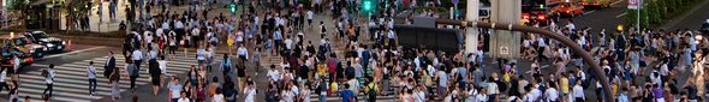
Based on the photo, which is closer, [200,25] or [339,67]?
[339,67]

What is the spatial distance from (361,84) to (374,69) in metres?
2.15

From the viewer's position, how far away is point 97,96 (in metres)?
22.9

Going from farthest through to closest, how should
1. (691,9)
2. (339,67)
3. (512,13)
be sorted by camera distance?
(691,9), (339,67), (512,13)

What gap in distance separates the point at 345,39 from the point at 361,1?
9784mm

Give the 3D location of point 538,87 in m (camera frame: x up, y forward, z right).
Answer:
(-0.77, 20.01, 3.96)

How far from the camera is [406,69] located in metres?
23.1

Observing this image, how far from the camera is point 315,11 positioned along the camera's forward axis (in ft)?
159

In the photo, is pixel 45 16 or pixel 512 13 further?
pixel 45 16

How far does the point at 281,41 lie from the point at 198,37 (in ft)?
13.4

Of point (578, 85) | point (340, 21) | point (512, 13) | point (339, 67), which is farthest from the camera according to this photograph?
point (340, 21)

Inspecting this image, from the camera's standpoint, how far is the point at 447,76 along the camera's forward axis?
23.5 meters

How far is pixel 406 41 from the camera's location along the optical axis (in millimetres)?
14654

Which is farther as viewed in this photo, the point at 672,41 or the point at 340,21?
the point at 340,21

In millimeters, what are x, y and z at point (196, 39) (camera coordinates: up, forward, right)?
(440, 33548, -5802)

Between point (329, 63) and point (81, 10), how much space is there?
742 inches

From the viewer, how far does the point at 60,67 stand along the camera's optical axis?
28829 millimetres

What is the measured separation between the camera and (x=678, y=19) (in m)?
49.4

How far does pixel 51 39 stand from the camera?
111 feet

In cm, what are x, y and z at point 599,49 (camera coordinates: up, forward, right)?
(5, 3328, 872)

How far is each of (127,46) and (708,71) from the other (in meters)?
17.3

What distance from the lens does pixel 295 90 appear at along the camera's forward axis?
19.5m

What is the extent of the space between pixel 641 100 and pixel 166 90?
11.7m
